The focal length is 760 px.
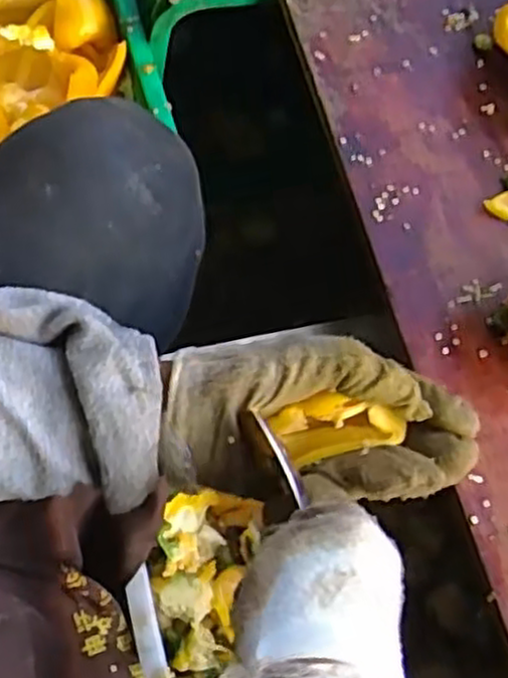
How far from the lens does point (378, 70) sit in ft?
1.85

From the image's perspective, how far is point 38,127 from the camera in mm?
396

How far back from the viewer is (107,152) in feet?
1.26

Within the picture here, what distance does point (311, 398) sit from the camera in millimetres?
378

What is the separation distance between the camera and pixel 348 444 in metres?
0.39

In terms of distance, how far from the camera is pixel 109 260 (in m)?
0.38

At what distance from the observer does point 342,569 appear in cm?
31.0

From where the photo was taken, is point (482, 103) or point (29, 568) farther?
point (482, 103)

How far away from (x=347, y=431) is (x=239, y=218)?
21.63 inches

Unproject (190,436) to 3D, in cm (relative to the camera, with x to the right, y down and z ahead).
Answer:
(-3.2, 4.8, 37.1)

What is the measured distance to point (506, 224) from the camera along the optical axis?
0.54 meters

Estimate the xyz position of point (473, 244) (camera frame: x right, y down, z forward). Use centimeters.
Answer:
(15.1, -6.5, 53.4)

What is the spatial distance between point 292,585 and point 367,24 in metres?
0.43

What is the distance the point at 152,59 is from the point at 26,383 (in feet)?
1.15

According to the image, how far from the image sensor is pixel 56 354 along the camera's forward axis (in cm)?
35.8

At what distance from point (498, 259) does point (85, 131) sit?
29.8 centimetres

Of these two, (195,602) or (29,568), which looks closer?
(29,568)

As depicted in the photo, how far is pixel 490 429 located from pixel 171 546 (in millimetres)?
247

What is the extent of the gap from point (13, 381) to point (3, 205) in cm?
9.4

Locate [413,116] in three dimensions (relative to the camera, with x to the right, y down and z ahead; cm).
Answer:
(11.4, -16.0, 55.4)
